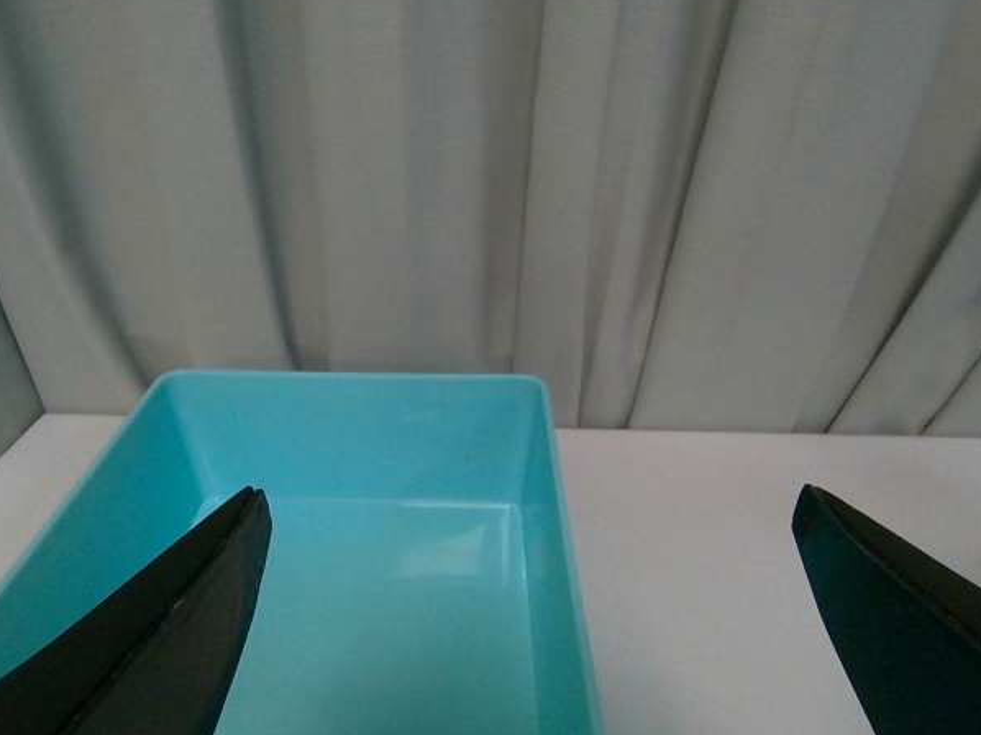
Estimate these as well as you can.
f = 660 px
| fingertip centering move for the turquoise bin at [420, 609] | 3.3cm left; 24.9cm down. |
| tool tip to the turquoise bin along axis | 17.8cm. |
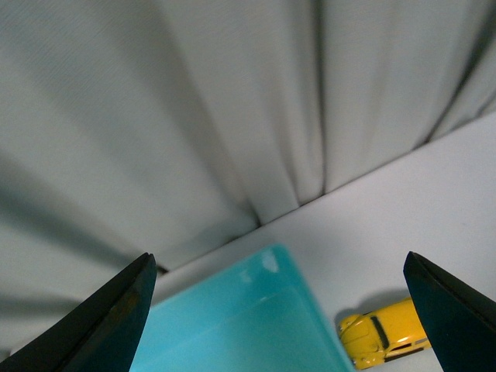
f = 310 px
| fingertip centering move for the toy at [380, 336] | 11.3cm right; 18.9cm down. |
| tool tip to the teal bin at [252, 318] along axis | 16.1cm. |
